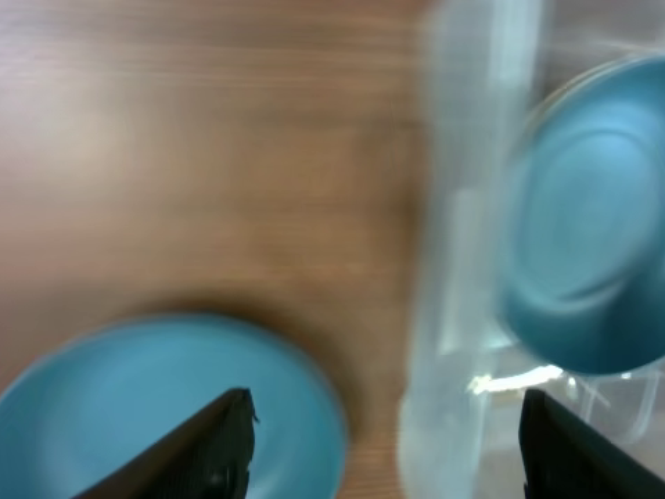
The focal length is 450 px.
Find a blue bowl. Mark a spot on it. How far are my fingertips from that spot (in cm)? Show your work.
Where the fingertips would meet: pixel (387, 409), depth ~ 9.5 cm
Blue bowl: pixel (640, 185), depth ~ 31.5 cm
Ahead = object depth - fingertip depth = 31.5 - 9.5 = 22.0 cm
Right of the fingertips ~ 17.6 cm
Down from the fingertips ~ -8.0 cm
Distance = sqrt(ahead**2 + right**2 + down**2) = sqrt(22.0**2 + 17.6**2 + (-8.0)**2) = 29.3 cm
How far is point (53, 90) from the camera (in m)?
0.236
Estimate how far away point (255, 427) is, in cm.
31.6
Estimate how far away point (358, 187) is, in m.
0.289
